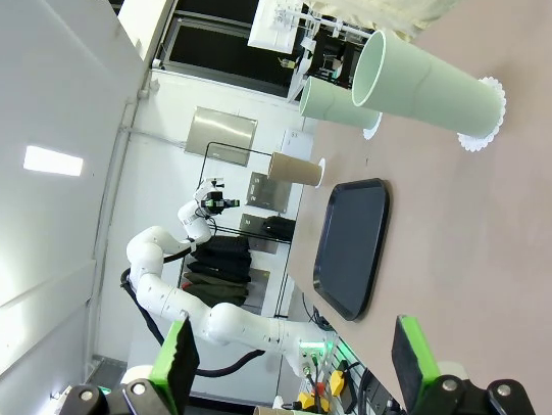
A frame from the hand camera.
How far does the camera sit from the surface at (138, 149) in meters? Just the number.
4.36
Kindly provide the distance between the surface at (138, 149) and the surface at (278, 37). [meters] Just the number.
2.30
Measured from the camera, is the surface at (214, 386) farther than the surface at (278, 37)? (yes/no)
yes
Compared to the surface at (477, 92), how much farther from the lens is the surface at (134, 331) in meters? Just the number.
4.02
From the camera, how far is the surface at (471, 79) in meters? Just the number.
0.35
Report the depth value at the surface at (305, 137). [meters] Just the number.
4.59
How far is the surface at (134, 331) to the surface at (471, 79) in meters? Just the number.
4.84
